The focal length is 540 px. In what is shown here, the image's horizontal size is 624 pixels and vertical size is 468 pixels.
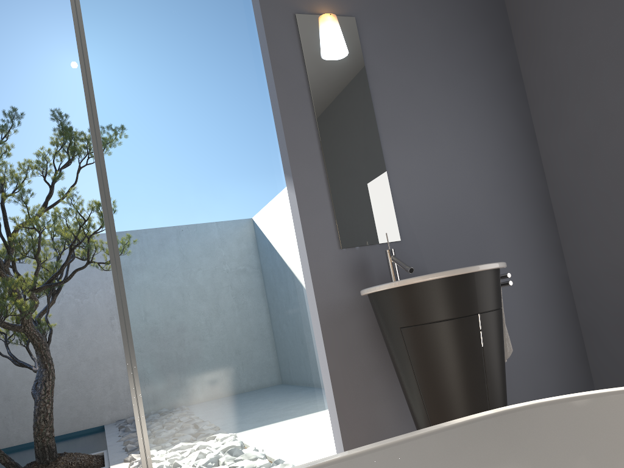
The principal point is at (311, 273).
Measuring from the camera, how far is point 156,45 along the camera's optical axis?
266 cm

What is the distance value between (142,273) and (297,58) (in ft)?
4.47

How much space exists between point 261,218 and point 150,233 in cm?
54

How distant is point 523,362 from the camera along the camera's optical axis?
3.05 metres

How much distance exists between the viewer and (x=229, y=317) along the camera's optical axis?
102 inches

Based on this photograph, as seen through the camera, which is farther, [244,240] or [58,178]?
[58,178]

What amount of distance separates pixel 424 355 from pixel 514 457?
3.83 feet

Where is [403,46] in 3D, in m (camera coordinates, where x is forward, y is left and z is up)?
(3.08, -0.52, 1.29)

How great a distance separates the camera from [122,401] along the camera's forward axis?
25.5ft

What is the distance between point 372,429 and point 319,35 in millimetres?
2058

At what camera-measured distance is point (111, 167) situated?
2.49 metres

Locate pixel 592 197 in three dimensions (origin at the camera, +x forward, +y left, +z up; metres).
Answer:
(3.05, -1.59, 0.43)

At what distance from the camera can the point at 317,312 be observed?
264 centimetres

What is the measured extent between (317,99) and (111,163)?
108 centimetres

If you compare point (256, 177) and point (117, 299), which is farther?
point (256, 177)

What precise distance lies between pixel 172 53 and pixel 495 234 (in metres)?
2.01

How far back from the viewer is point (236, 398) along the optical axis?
2.54 m

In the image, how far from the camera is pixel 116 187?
2482 mm

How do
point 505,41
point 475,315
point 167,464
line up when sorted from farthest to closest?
1. point 505,41
2. point 167,464
3. point 475,315

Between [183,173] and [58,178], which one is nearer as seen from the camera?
[183,173]

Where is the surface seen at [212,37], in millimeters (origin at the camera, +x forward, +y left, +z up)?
(2775, 513, 1213)

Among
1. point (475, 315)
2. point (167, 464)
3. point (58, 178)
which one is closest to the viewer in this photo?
point (475, 315)

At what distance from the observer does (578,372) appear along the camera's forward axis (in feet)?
10.5
